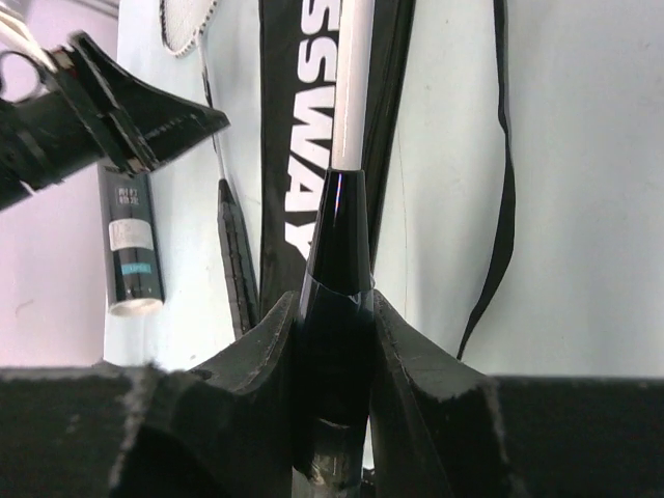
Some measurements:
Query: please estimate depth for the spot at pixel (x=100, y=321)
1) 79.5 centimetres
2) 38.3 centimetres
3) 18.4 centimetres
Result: 1
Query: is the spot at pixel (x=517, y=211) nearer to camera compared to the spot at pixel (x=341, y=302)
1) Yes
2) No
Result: 2
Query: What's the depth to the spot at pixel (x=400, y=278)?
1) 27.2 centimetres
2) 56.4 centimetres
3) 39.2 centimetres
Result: 1
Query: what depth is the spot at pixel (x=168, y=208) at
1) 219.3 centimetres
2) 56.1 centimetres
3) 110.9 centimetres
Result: 2
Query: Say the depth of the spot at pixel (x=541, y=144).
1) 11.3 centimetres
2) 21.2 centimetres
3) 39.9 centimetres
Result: 2
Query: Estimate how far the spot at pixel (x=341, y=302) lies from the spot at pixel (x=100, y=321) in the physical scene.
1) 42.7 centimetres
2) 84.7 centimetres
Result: 2
